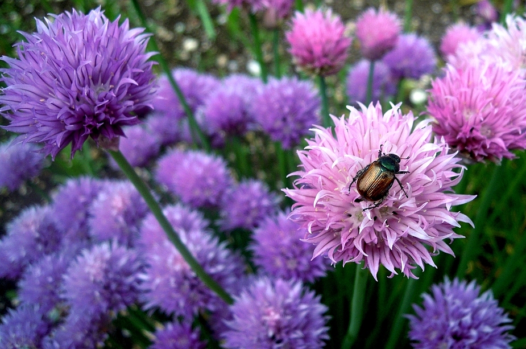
1. How far back from the lens is the beetle at (378, 179)?
around 109mm
2. From the camera, how far is the violet flower globe at (396, 212)?
around 117mm
3. What distance separates the green stem at (168, 226) from the camera?
around 140mm
4. How far from the camera would you say point (396, 226) is?
around 114mm
5. Distance from the beetle at (378, 179) to the violet flower globe at (396, 212)?
around 13mm
6. What depth would a depth sensor at the camera report for point (304, 250)?
around 175mm
